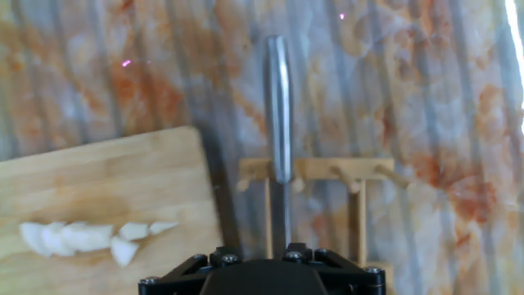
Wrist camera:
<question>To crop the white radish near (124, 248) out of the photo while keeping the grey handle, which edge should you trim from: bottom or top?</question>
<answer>Bottom.</answer>
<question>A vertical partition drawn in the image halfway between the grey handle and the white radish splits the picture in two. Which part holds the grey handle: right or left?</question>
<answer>Right.</answer>
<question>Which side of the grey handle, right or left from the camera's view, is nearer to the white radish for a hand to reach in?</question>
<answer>Left.</answer>
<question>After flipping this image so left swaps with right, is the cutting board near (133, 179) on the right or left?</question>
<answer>Right.</answer>
